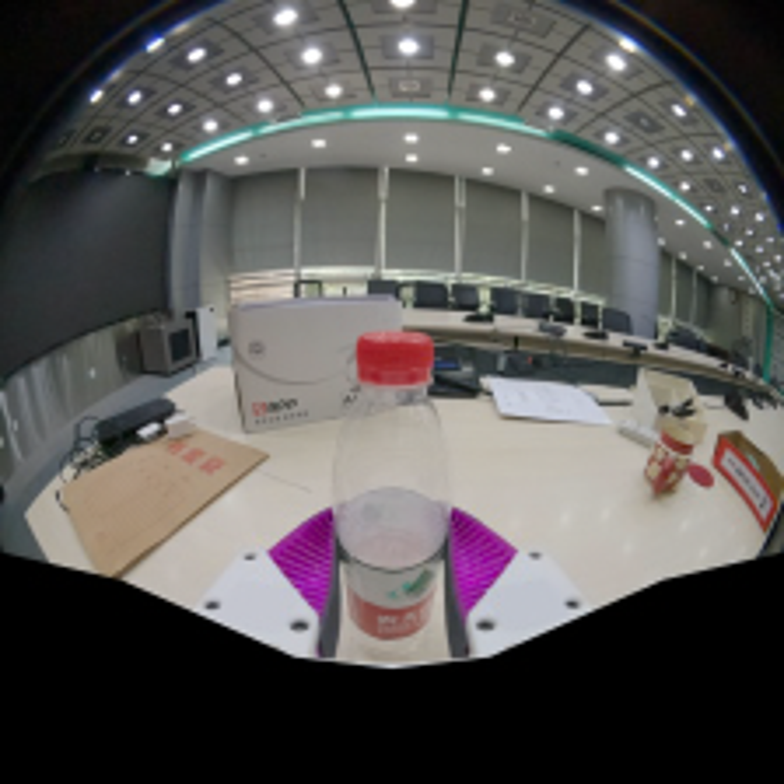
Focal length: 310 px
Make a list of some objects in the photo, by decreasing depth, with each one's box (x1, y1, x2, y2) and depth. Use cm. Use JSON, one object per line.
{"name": "black office chair", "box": [581, 301, 598, 329], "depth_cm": 511.2}
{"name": "black office chair", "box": [553, 298, 574, 326], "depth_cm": 509.3}
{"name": "black office chair", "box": [522, 294, 553, 318], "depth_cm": 490.1}
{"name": "black office chair", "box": [452, 284, 480, 312], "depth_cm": 472.8}
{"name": "black office chair", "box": [294, 280, 322, 298], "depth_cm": 460.5}
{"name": "black office chair", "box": [490, 287, 518, 315], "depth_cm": 459.7}
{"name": "black office chair", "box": [368, 280, 399, 298], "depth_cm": 452.7}
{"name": "black office chair", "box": [413, 280, 448, 308], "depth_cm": 452.4}
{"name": "black office chair", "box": [602, 308, 634, 336], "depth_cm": 281.6}
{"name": "white paper sheet", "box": [490, 378, 612, 424], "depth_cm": 66.2}
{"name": "white box", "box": [228, 294, 402, 430], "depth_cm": 49.9}

